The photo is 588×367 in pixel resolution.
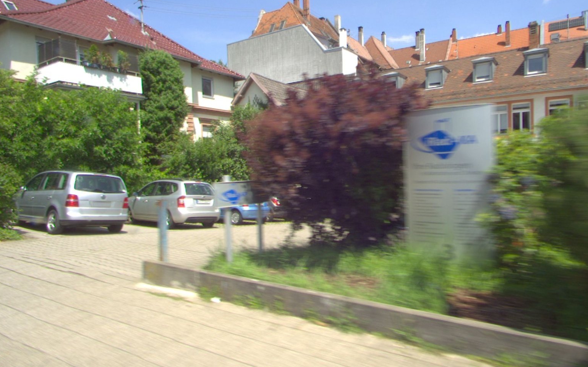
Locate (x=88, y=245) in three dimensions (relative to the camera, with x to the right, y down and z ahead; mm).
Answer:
(-4212, 1238, 8121)

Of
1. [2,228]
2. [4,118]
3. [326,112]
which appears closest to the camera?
[326,112]

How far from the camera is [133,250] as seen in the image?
758 centimetres

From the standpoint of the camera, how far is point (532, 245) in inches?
161

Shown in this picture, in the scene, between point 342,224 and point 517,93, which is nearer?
point 342,224

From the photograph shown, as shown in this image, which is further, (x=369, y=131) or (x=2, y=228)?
(x=2, y=228)

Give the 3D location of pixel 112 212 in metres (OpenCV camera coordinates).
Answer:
(-4.85, 0.74, 10.53)

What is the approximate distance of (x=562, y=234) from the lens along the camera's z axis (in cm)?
249

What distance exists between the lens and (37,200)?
1076cm

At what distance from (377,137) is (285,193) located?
4.35 feet

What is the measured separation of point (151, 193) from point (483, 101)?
19156 mm

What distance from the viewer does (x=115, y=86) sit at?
57.3ft

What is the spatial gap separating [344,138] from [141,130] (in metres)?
13.4

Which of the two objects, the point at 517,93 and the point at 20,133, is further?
the point at 517,93

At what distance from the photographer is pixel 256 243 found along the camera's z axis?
9107 millimetres

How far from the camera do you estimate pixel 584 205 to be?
7.08ft

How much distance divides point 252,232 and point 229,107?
626 inches

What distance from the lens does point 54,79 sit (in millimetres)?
16087

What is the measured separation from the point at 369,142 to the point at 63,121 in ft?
42.7

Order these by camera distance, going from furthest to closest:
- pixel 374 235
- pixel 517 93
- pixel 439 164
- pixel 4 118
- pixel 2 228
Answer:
pixel 517 93 → pixel 4 118 → pixel 2 228 → pixel 374 235 → pixel 439 164

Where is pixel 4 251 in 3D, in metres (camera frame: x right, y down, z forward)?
(-5.23, 1.19, 7.24)

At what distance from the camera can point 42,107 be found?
12744mm

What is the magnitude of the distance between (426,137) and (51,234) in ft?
31.8
